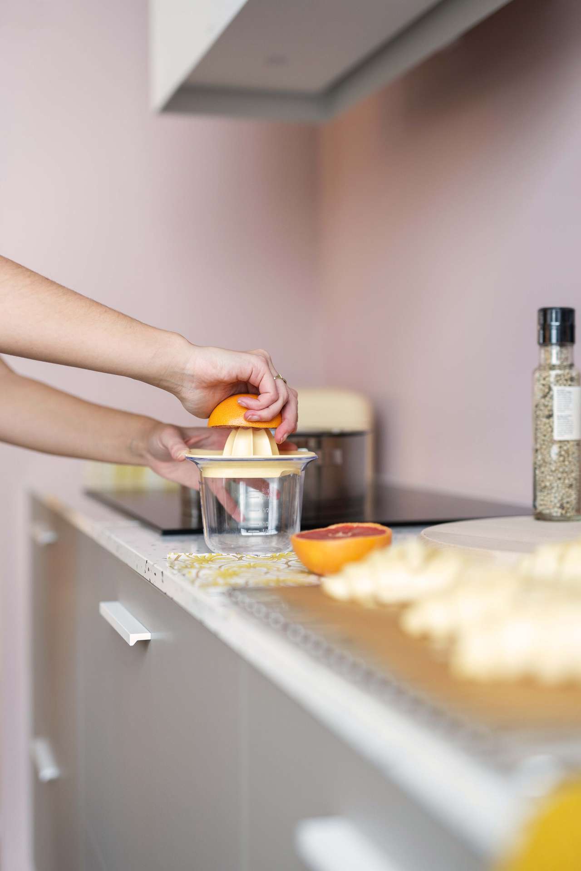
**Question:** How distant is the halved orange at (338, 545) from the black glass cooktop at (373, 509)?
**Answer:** 0.54 meters

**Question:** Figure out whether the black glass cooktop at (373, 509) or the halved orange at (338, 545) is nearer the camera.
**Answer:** the halved orange

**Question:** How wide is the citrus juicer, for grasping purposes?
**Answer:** 0.11 meters

